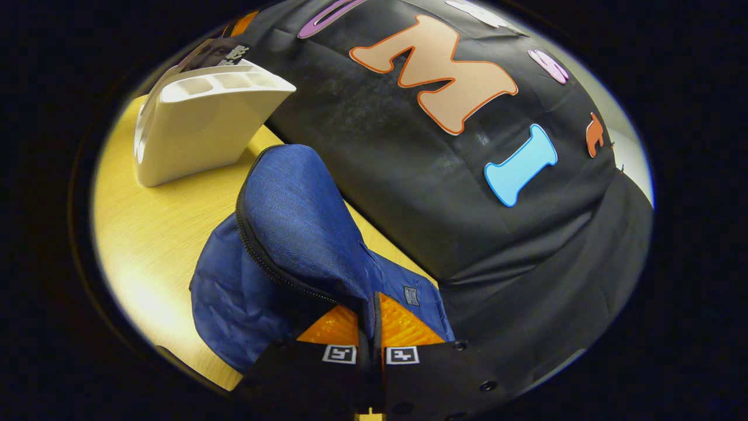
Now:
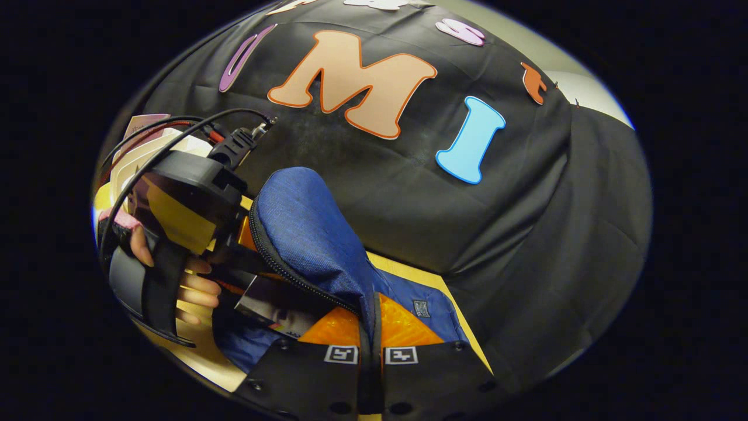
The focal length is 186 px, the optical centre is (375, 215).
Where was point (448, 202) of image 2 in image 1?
[477, 213]
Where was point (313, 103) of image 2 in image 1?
[392, 73]
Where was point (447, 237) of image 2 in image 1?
[460, 246]
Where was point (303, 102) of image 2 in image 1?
[383, 68]
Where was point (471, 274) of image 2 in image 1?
[464, 289]
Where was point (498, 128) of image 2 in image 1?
[548, 163]
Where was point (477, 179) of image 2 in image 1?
[511, 203]
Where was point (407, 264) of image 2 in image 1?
[411, 258]
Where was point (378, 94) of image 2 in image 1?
[457, 89]
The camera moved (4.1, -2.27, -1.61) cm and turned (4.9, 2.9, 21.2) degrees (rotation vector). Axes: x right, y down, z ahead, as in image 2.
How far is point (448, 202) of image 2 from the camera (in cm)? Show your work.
Match in image 1: (477, 213)
Lens distortion: too large to triangulate
Depth by eye ≈ 51.7 cm
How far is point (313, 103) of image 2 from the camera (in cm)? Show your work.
Match in image 1: (392, 73)
Lens distortion: too large to triangulate
Depth by eye ≈ 37.0 cm
